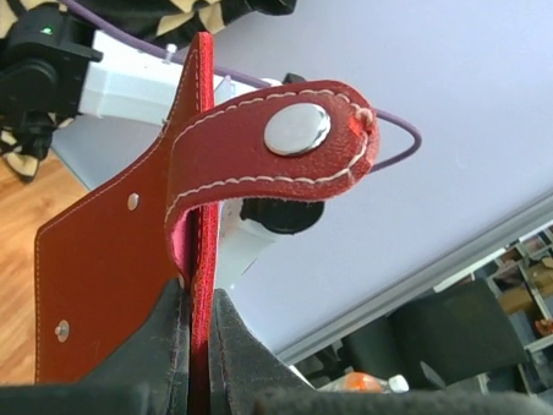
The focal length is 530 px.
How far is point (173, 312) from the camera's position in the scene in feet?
0.37

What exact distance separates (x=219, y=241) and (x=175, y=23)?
339 millimetres

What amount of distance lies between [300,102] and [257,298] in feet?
2.94

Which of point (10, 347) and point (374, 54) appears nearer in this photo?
point (10, 347)

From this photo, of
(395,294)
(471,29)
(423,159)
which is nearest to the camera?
(471,29)

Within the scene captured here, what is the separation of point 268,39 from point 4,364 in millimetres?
584

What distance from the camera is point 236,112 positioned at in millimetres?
126

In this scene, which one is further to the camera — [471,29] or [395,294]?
[395,294]

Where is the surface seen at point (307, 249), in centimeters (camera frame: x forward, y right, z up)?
(94.1, 5.1, -7.3)

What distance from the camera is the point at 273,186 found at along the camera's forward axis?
0.12 metres

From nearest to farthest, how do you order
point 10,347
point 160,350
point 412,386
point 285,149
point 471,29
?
1. point 160,350
2. point 285,149
3. point 10,347
4. point 471,29
5. point 412,386

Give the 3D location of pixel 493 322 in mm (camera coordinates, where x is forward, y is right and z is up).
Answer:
(2670, 1026, -554)

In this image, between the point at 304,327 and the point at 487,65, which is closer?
the point at 487,65

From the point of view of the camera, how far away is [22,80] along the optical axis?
366 millimetres

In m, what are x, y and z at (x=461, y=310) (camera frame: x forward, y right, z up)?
(2.812, 0.926, -0.525)

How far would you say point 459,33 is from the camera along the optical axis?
779 millimetres

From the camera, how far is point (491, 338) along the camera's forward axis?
8.523 ft

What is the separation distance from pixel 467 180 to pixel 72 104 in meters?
0.64

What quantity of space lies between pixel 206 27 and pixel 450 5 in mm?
337

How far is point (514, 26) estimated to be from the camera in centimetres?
76.8

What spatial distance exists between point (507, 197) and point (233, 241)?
0.51 metres

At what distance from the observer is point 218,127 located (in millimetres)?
128

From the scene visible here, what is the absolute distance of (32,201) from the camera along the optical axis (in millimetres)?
753
